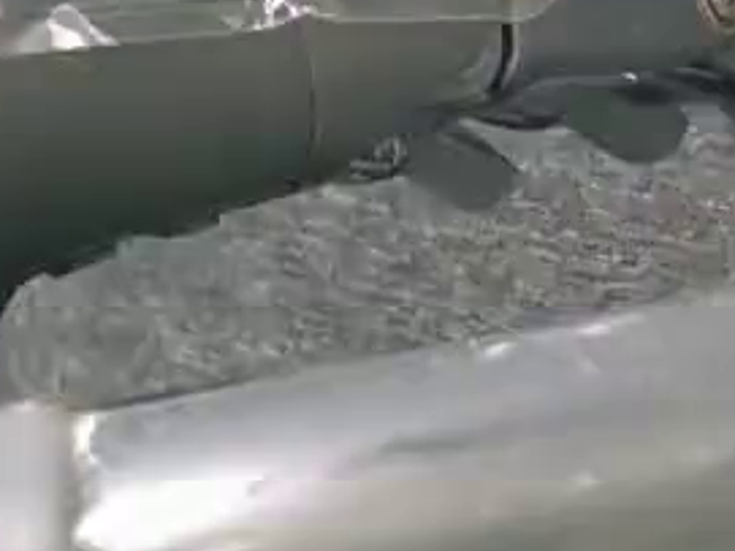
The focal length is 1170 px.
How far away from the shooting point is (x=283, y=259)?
0.854m

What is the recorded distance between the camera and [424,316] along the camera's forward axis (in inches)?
30.91

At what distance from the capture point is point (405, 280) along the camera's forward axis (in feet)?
2.605

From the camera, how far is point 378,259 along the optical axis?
2.654 ft

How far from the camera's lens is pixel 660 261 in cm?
69.2
